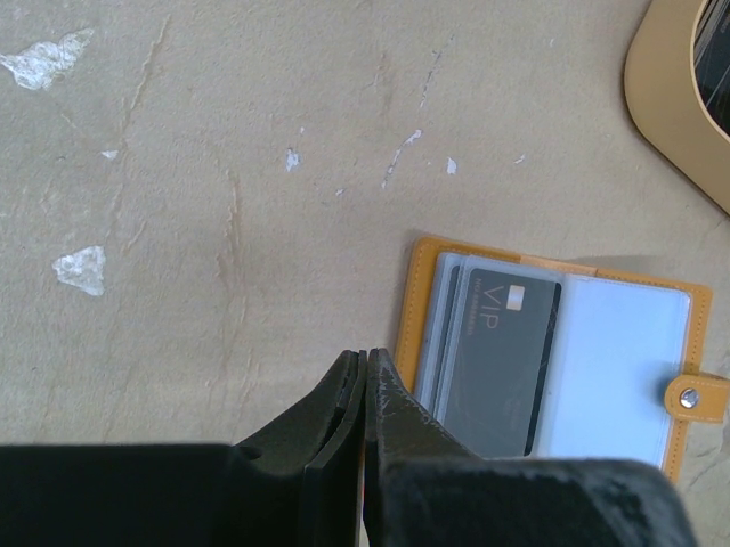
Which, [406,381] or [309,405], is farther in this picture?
[406,381]

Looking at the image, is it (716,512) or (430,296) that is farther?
(716,512)

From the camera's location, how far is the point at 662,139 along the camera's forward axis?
238mm

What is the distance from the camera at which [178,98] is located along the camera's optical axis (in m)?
0.182

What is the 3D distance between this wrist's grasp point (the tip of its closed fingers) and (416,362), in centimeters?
6.9

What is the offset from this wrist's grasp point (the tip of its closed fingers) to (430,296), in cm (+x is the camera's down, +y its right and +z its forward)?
(-1.6, 2.8, 6.2)

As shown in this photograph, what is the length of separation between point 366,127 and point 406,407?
5.54 inches

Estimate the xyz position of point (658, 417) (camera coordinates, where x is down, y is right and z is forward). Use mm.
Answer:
(70, 142, 227)

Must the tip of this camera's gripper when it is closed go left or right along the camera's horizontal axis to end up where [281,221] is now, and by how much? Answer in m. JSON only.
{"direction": "left", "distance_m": 0.034}

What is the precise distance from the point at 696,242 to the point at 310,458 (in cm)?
28.9

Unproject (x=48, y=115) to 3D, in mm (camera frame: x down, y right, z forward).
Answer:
(-53, -106, 170)

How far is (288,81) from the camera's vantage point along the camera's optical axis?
0.635 ft

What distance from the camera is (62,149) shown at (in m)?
0.172

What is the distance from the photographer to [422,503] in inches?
1.19

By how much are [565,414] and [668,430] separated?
2.03 inches

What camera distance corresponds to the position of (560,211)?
0.239 m

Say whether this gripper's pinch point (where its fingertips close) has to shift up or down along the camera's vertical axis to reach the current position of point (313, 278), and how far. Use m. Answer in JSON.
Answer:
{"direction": "up", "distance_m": 0.024}

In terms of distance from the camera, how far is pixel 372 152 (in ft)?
0.677

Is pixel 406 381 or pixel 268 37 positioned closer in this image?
pixel 268 37

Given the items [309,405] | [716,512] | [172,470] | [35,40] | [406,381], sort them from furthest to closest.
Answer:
[716,512] → [406,381] → [35,40] → [309,405] → [172,470]

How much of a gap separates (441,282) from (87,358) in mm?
138

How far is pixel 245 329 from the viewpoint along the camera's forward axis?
196 millimetres

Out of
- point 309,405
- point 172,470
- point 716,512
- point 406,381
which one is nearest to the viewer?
point 172,470

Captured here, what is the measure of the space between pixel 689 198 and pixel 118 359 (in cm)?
29.6

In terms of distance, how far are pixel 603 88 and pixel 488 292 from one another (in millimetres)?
126

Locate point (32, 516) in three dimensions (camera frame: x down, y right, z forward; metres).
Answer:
(0.015, -0.020, 0.031)

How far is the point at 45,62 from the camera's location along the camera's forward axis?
169mm
